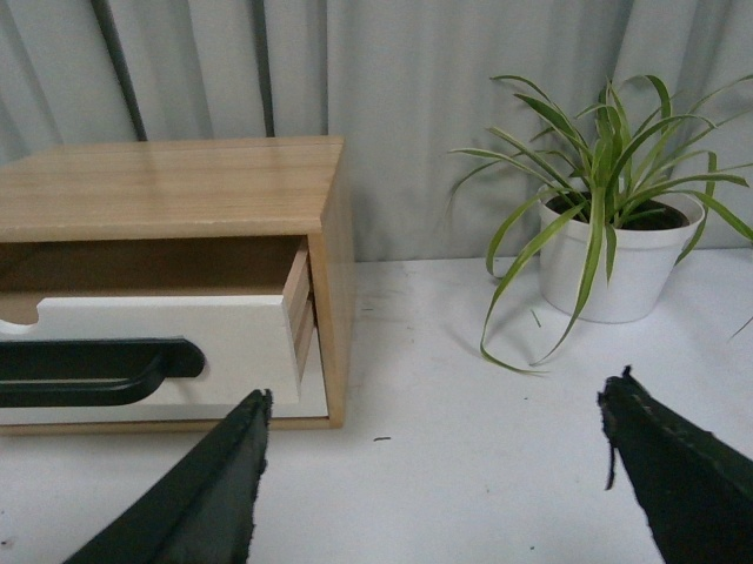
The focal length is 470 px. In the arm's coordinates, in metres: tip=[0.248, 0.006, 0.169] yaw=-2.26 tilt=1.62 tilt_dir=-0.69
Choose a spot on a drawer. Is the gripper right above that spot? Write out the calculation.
Drawer: at (165, 323)
Spot straight below the gripper: below the picture
Offset right in the picture ~ -0.131 m
Offset up in the picture ~ 0.147 m
Picture right, in the arm's axes = (cos(yaw), sin(yaw)) = (cos(-2.26), sin(-2.26)) = (-0.636, -0.772)
Picture up, in the arm's axes = (-sin(yaw), cos(yaw)) = (0.772, -0.636)
Move = offset right * picture right + offset up * picture up = -0.131 * (-0.636, -0.772) + 0.147 * (0.772, -0.636) = (0.197, 0.008) m
New position = tip + move = (0.248, 0.006) + (0.197, 0.008) = (0.445, 0.014) m
Length of the move = sqrt(0.197**2 + 0.008**2) = 0.197 m
Lined up (within 0.02 m)? 0.197 >= 0.02, so no
